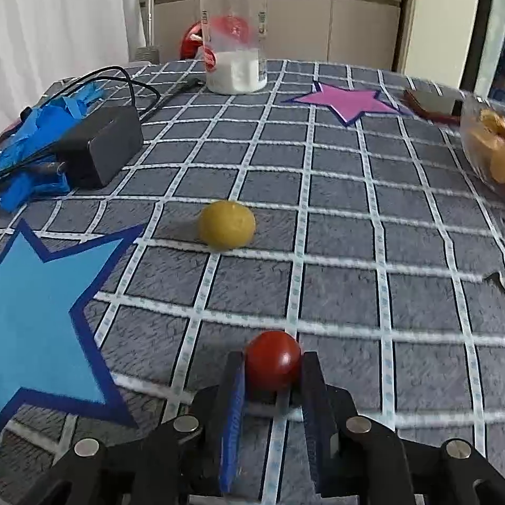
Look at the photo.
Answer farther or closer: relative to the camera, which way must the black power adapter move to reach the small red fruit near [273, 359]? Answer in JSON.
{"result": "closer"}

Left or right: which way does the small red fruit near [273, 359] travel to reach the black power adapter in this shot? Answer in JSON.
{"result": "left"}

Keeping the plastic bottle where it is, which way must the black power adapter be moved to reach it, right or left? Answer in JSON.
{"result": "right"}

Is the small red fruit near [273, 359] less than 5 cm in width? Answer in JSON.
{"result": true}

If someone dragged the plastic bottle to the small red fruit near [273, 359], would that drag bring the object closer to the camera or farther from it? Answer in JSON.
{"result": "closer"}

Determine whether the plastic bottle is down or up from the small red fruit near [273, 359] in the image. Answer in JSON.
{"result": "up"}

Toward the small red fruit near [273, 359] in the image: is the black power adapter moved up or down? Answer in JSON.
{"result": "down"}

